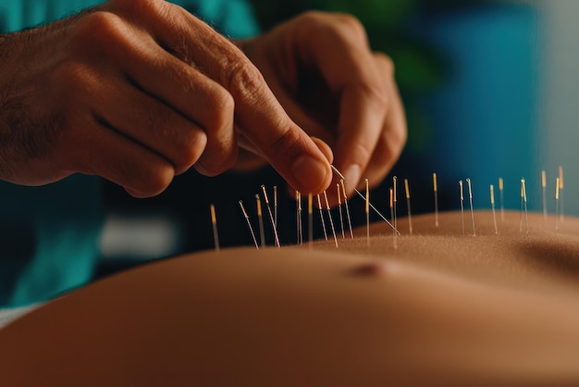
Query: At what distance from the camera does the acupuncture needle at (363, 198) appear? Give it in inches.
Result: 14.2 in.
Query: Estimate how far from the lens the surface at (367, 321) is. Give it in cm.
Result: 23.8 cm.
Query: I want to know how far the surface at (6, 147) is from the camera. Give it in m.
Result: 0.354 m.
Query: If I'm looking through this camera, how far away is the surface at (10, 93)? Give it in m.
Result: 0.343 m.
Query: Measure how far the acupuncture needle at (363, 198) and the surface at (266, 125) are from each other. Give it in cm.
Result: 5.2 cm.
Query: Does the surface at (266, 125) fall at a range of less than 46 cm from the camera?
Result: Yes.
